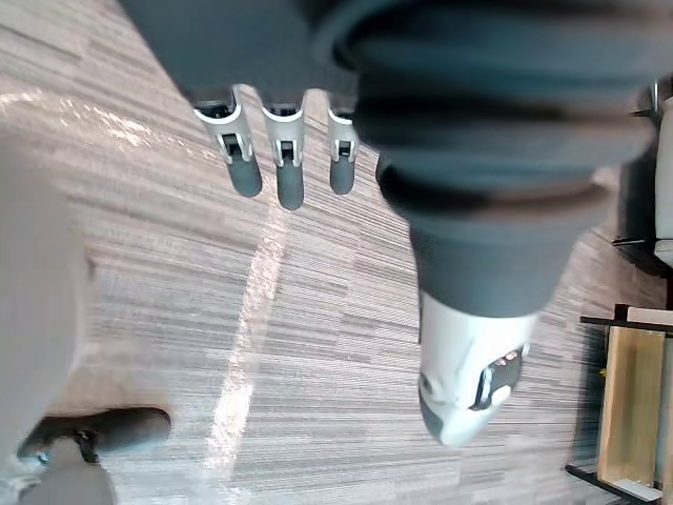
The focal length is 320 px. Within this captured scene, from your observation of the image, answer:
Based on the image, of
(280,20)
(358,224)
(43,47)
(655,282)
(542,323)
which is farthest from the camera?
(655,282)

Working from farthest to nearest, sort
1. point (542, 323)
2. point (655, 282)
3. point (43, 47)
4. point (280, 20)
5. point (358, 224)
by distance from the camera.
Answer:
point (655, 282), point (542, 323), point (358, 224), point (43, 47), point (280, 20)

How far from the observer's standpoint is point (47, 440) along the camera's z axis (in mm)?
417

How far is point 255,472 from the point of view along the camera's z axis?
1.881 feet

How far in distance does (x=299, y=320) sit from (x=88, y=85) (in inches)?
19.20

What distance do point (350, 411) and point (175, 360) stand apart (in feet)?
1.191

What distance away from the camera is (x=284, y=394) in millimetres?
603

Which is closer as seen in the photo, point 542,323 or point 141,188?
point 141,188

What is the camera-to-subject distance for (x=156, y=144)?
503 millimetres

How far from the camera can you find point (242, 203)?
1.870ft

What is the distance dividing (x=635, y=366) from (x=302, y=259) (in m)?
1.254

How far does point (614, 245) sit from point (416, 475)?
3.998ft

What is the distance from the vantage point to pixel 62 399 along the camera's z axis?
44.0 centimetres

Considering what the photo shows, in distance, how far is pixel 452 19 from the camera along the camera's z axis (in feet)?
0.135

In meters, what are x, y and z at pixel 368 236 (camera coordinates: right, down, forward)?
(0.053, -0.057, 0.705)

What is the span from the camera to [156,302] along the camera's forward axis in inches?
19.72

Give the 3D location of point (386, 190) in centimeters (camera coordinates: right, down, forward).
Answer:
(0.8, -1.4, 6.5)

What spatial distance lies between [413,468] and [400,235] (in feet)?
1.817

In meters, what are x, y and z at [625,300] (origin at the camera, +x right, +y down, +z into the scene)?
(1.169, 0.161, 1.335)

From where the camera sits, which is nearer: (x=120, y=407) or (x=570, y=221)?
(x=570, y=221)

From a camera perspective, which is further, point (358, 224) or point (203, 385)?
point (358, 224)

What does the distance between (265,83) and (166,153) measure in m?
0.537

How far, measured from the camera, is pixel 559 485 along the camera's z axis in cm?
105.7
